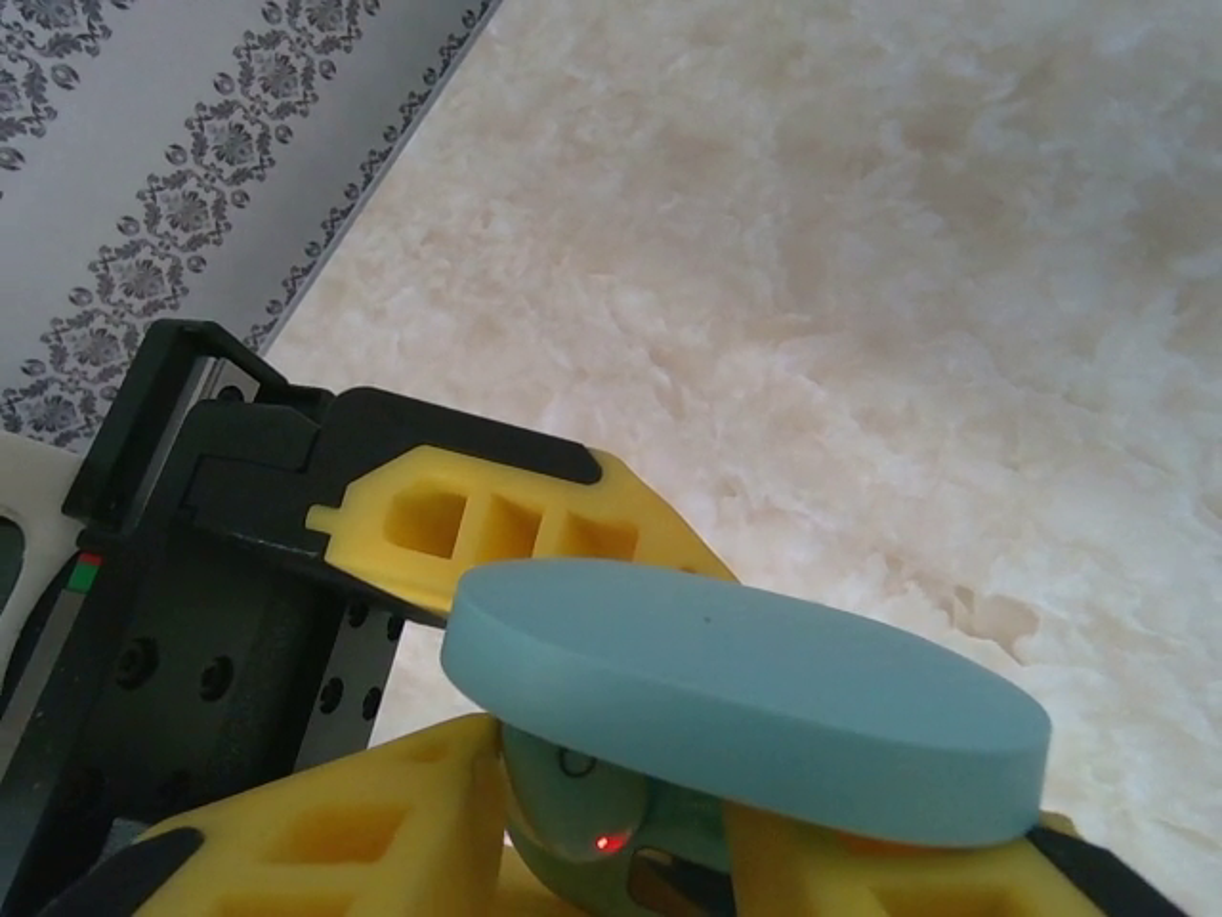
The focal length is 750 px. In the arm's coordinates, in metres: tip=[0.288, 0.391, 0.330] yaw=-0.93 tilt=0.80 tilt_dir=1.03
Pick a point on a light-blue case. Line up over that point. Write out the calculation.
Light-blue case: at (745, 698)
Where the gripper would land: (616, 750)
Gap right in the picture ≈ 0.023 m
Gap up in the picture ≈ 0.007 m
Picture right, in the arm's axes = (cos(yaw), sin(yaw)) = (cos(-0.93), sin(-0.93)) = (0.598, -0.802)
Picture up, in the arm's axes = (-sin(yaw), cos(yaw)) = (0.802, 0.598)
Move = gap right * picture right + gap up * picture up = 0.023 * (0.598, -0.802) + 0.007 * (0.802, 0.598) = (0.019, -0.014) m
Target = tip + move = (0.288, 0.391) + (0.019, -0.014) = (0.307, 0.377) m
Distance to move = sqrt(0.019^2 + (-0.014)^2) = 0.024 m
Lined up to begin with (within 0.02 m)? 0.024 >= 0.02, so no
